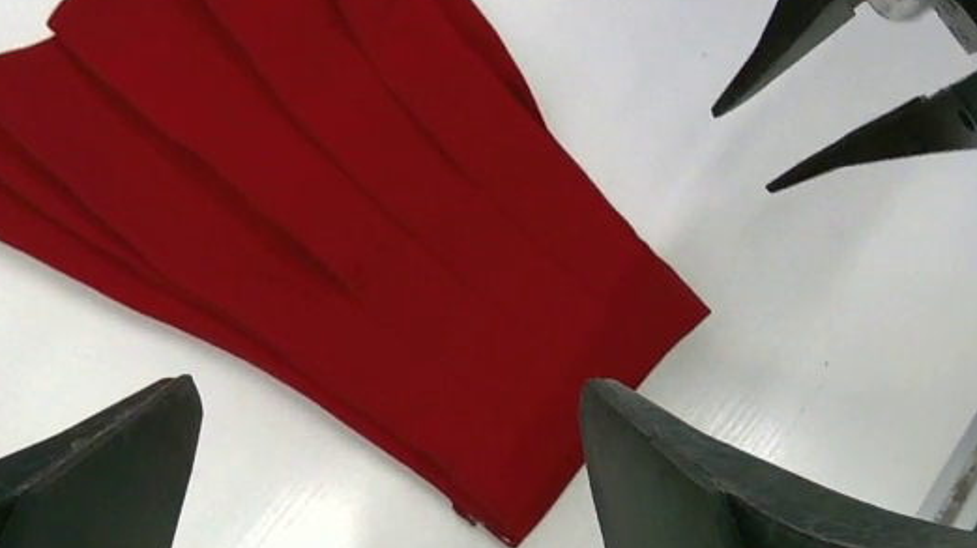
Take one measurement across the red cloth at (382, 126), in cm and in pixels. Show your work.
Real span ≈ 25.2 cm
Opposite edges: (210, 341), (476, 10)
Span in pixels = √((476 - 210)² + (341 - 10)²) = 425 px
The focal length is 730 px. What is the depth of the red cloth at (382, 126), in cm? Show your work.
Distance from the camera = focal length · real span / span in pixels = 730 · 25.2 / 425 = 43.3 cm
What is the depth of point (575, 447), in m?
0.38
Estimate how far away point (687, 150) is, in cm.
43.7
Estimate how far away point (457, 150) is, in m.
0.41
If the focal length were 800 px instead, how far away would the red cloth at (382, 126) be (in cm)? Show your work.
Distance from the camera = focal length · real span / span in pixels = 800 · 25.2 / 425 = 47.4 cm
